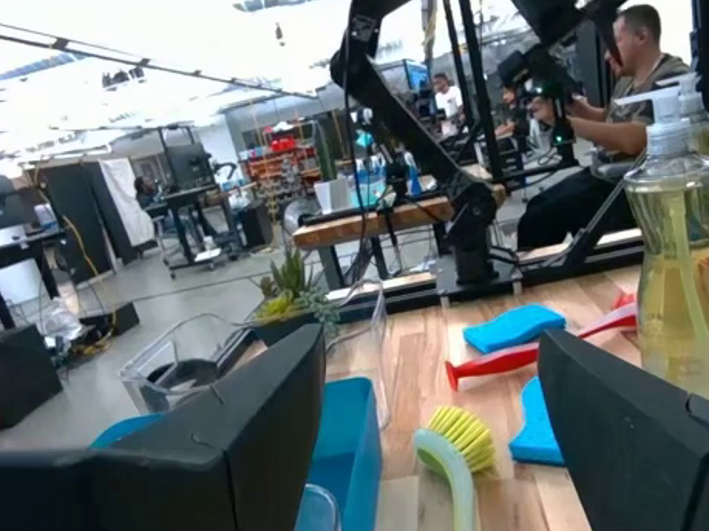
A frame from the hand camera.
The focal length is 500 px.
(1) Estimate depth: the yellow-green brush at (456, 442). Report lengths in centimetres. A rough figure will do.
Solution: Looks like 38 cm.
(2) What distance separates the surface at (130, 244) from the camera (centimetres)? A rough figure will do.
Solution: 477 cm, roughly.
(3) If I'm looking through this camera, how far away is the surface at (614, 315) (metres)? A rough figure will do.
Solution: Its depth is about 0.54 m.
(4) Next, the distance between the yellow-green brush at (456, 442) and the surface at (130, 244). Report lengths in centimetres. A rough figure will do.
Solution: Estimated: 489 cm.
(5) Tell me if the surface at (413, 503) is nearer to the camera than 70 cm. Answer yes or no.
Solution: Yes
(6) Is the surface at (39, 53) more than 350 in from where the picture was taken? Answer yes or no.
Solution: No
